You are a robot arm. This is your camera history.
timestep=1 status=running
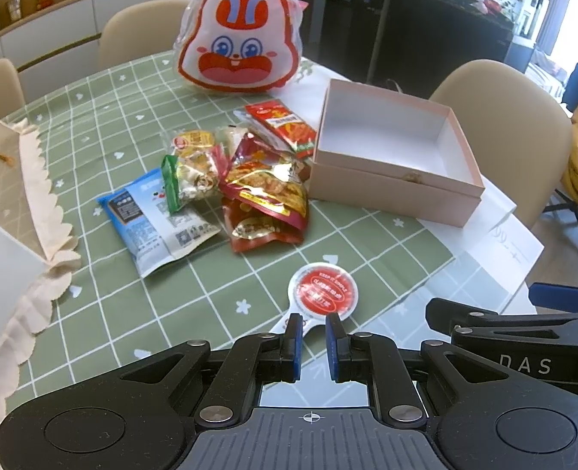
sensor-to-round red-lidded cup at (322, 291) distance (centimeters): 28
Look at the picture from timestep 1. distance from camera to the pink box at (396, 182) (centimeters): 33
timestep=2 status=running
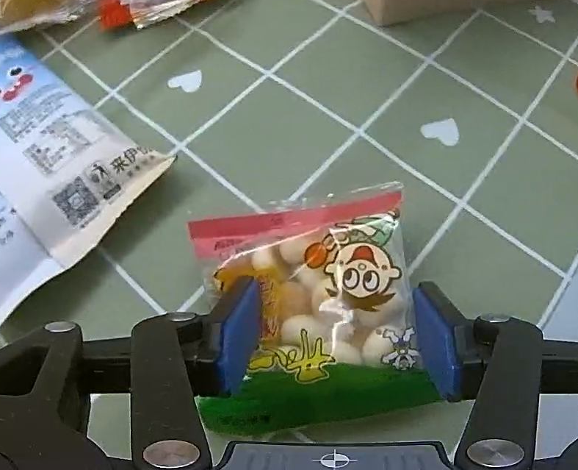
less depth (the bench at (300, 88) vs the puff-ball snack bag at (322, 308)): puff-ball snack bag
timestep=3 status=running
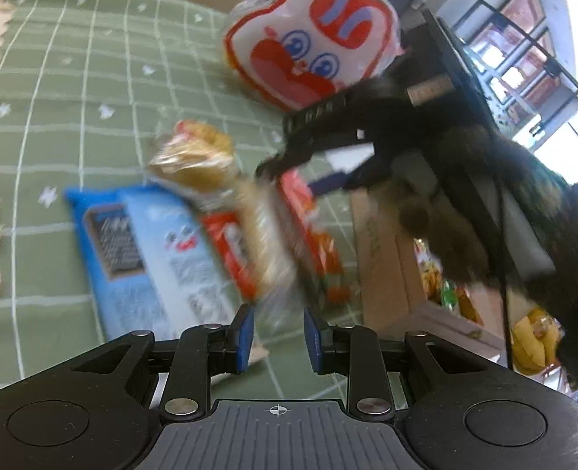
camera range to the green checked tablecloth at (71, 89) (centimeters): 23
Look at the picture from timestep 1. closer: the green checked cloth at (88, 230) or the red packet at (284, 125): green checked cloth
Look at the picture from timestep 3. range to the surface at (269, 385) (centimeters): 19
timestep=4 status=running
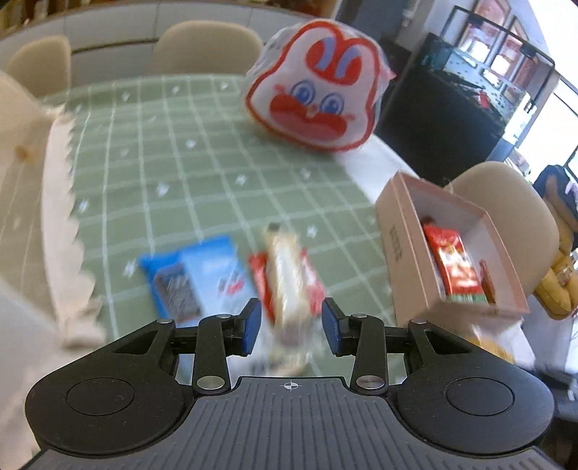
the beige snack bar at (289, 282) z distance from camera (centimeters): 22
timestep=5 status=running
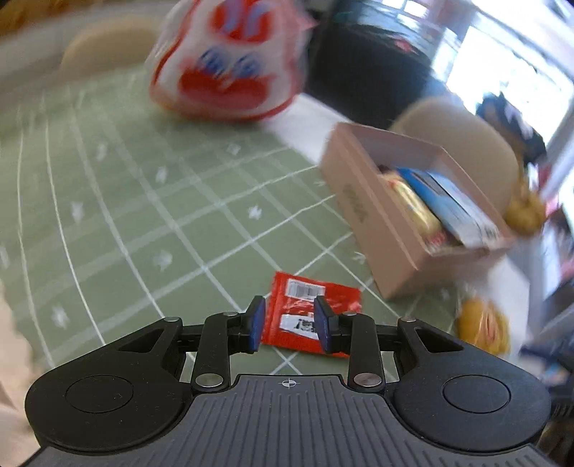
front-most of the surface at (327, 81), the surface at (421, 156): surface at (421, 156)
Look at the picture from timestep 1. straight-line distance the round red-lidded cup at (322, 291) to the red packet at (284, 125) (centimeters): 27
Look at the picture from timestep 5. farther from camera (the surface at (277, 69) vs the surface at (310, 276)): surface at (277, 69)
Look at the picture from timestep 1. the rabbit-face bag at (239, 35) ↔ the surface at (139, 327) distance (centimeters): 44
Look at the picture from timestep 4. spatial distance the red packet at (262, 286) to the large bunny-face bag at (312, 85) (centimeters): 29
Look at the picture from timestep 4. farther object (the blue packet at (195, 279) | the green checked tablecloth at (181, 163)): green checked tablecloth
